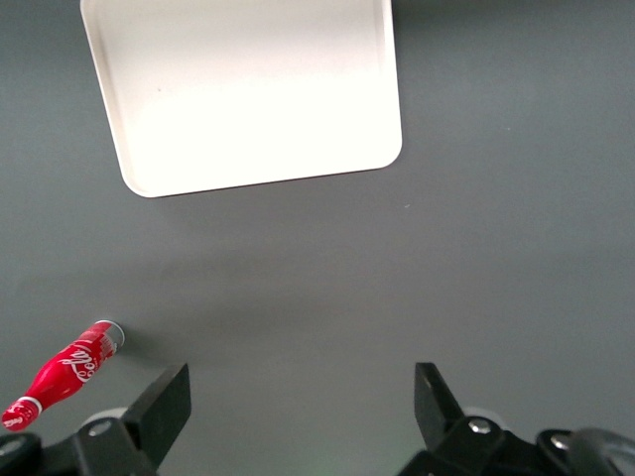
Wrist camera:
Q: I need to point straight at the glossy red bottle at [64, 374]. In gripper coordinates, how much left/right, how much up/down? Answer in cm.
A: The in-plane displacement from the gripper axis to the glossy red bottle at [64, 374] amounts to 29.0 centimetres left and 14.0 centimetres down.
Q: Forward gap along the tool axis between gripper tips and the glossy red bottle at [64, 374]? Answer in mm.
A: 267 millimetres.
